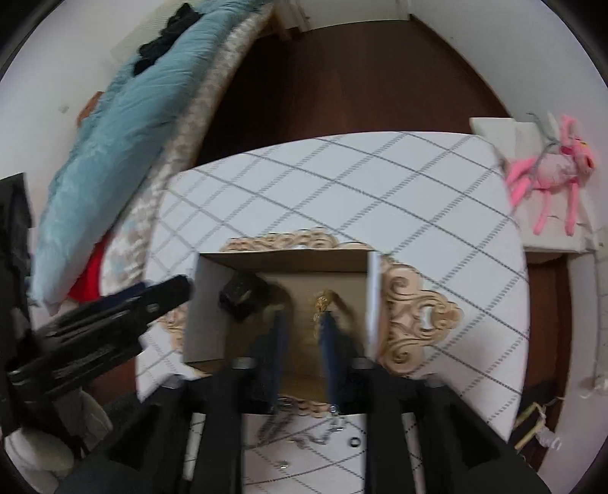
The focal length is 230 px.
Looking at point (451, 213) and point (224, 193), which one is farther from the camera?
point (224, 193)

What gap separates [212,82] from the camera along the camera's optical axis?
0.52 metres

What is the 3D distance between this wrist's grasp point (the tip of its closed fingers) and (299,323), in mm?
114

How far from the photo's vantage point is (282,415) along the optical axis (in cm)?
21.7

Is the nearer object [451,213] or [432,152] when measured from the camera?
[451,213]

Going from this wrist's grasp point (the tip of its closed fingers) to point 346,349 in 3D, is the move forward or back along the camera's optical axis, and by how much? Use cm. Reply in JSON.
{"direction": "back", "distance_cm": 3.8}

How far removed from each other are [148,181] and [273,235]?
34.9 cm

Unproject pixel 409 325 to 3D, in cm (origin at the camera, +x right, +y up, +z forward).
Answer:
(10.5, -6.5, 20.5)

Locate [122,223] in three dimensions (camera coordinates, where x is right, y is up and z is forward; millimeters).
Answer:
(-365, 71, 372)

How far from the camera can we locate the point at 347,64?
94.6 cm

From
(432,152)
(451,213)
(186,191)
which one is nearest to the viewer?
(451,213)

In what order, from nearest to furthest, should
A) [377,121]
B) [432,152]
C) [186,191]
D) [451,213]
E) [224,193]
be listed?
1. [451,213]
2. [432,152]
3. [224,193]
4. [186,191]
5. [377,121]

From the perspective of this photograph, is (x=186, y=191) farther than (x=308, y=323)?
Yes

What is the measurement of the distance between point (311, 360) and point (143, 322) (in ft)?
0.57

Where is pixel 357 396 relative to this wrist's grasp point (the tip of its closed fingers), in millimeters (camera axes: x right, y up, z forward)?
(18, -12, -59)

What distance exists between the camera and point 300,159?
11.71 inches

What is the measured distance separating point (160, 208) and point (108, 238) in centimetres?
14.7

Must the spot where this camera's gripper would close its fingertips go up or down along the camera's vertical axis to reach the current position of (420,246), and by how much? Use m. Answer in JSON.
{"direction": "up", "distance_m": 0.048}

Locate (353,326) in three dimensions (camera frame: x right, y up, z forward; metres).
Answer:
(0.051, -0.066, 0.218)

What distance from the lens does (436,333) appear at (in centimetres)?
19.3

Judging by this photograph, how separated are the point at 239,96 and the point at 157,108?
3.326 ft

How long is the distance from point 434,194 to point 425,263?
8.2 centimetres

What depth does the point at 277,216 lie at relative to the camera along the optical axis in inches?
11.19

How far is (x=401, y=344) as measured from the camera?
0.663ft

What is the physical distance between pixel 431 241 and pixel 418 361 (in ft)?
0.40

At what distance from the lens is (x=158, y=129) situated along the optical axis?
382 millimetres

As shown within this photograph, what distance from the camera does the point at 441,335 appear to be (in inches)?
7.51
